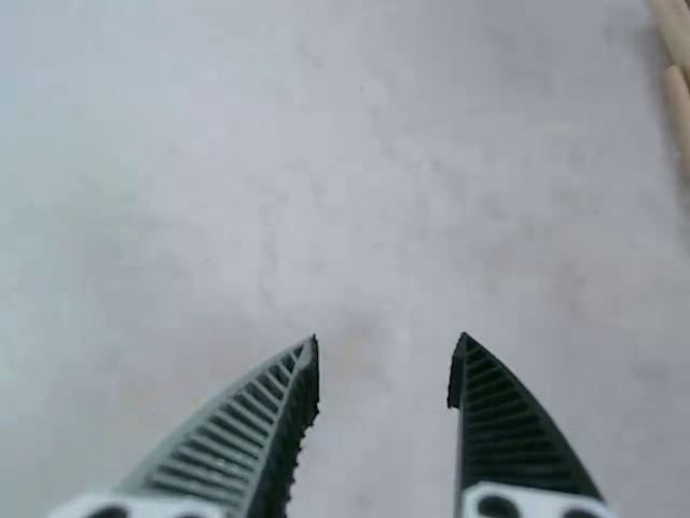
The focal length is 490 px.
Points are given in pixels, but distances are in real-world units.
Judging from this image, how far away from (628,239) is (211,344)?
14.6cm

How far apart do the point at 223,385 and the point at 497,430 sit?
107mm

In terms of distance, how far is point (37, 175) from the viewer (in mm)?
205

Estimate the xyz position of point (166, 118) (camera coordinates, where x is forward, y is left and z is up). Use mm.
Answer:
(197, 72, 57)

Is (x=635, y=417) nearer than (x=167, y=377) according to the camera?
Yes

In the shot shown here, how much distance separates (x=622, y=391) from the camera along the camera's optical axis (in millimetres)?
150

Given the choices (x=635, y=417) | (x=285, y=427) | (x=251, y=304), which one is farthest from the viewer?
(x=251, y=304)

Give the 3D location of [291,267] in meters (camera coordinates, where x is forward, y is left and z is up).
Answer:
(0.177, 0.020, -0.003)

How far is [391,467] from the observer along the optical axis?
16.0 cm

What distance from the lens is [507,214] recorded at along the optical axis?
16.5 cm

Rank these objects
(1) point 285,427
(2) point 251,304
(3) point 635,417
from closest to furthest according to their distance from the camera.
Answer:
(1) point 285,427
(3) point 635,417
(2) point 251,304

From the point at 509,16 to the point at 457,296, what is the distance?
102 millimetres

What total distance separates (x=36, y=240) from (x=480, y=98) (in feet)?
0.601

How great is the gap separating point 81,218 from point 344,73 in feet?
0.393

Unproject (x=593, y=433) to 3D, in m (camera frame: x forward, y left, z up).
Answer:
(0.150, -0.076, -0.053)

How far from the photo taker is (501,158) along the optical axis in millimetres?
168

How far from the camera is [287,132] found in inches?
7.29

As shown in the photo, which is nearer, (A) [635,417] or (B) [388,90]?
(A) [635,417]

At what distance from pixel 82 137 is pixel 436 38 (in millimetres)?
148

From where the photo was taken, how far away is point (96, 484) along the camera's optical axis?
0.589 ft

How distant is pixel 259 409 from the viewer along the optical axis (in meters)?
0.099

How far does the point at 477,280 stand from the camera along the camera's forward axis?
16.3 cm

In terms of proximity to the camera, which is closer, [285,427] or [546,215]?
[285,427]
